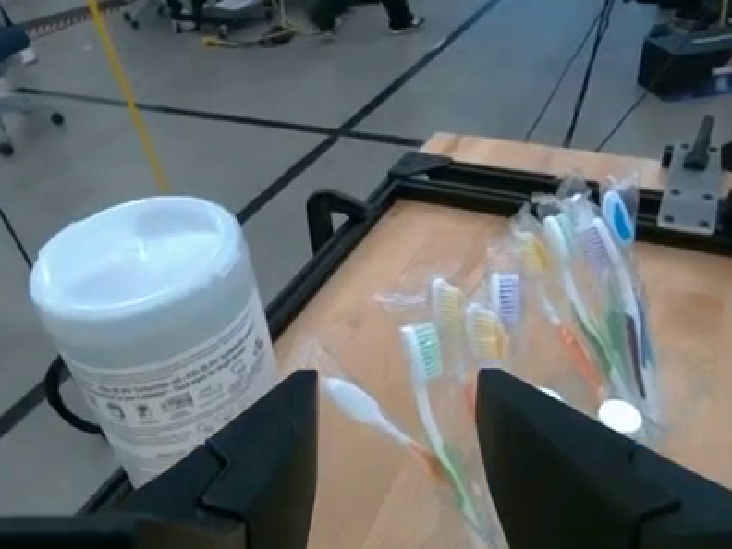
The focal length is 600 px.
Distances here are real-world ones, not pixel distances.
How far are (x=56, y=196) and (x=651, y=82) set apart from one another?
2.877 metres

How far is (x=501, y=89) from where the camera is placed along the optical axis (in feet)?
10.351

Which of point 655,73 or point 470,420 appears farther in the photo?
point 655,73

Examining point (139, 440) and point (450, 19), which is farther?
point (450, 19)

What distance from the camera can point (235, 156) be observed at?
2.821 metres

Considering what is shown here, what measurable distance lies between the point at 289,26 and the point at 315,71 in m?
0.971

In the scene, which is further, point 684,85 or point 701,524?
point 684,85

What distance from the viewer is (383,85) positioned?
3.331 metres

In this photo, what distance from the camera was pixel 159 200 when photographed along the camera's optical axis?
1.058 ft

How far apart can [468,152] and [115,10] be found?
209.76 inches

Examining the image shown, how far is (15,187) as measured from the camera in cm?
275.4

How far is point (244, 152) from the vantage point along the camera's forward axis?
283.2 cm

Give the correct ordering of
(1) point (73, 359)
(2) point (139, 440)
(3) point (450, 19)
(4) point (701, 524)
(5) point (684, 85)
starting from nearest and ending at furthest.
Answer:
(4) point (701, 524), (1) point (73, 359), (2) point (139, 440), (5) point (684, 85), (3) point (450, 19)

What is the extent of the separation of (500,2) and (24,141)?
3.326 metres

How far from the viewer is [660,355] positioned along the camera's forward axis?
489mm

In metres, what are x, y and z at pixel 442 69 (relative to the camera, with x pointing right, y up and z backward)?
(0.432, 1.168, -3.447)

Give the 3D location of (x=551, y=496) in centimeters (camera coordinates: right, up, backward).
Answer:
(2.4, -2.8, -7.7)

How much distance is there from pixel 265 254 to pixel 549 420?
211.0cm

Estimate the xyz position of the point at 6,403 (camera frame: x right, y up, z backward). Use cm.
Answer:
(-103.9, -37.4, -166.5)

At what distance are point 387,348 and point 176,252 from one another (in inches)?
10.70

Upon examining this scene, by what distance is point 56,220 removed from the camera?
2.485 m

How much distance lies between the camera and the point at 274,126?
3.035 m

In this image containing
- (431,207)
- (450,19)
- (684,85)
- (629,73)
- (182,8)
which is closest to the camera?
(431,207)
